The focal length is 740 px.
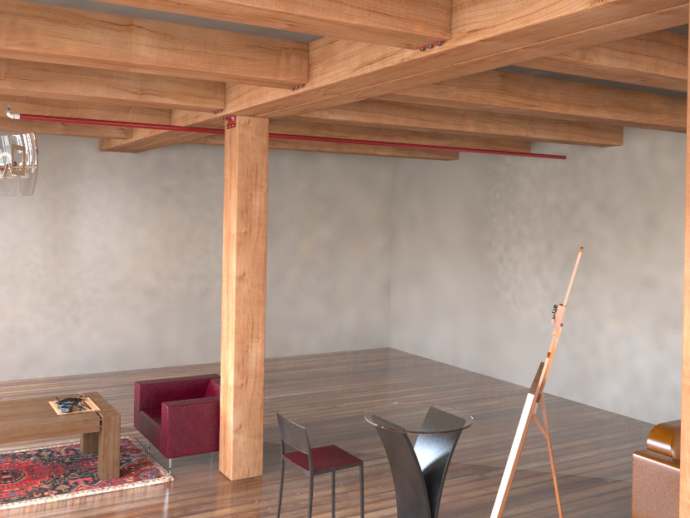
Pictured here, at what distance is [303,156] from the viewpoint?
11710 millimetres

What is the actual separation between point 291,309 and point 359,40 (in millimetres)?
8446

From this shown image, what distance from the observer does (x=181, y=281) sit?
1080cm

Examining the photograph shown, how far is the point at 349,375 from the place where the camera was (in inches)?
414

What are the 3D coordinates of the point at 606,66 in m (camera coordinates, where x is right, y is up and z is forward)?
(1.47, 1.08, 4.14)

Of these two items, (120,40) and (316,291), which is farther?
(316,291)

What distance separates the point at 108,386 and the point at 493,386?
5.07 meters

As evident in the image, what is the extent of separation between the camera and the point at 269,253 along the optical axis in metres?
11.5

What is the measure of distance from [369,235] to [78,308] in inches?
190

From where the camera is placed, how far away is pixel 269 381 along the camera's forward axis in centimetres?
999

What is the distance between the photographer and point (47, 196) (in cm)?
975

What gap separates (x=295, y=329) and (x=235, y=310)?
565 cm

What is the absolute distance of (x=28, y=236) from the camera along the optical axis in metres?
9.67

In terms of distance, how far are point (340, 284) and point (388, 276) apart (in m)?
0.95

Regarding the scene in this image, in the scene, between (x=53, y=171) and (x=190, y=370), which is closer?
(x=53, y=171)

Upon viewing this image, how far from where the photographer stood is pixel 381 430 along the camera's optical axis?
16.5ft

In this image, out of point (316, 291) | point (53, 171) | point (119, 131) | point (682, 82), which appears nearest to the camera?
point (682, 82)

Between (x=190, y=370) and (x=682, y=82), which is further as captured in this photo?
(x=190, y=370)

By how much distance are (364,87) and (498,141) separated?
5.25 m

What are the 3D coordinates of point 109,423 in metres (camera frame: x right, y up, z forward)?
(-1.96, -1.37, 6.18)

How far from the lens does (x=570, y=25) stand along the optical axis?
3.10 metres

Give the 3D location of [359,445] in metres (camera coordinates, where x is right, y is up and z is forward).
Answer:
(0.14, -1.83, 7.35)

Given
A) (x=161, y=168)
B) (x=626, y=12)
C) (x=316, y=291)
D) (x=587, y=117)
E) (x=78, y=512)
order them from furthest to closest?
(x=316, y=291) → (x=161, y=168) → (x=587, y=117) → (x=78, y=512) → (x=626, y=12)
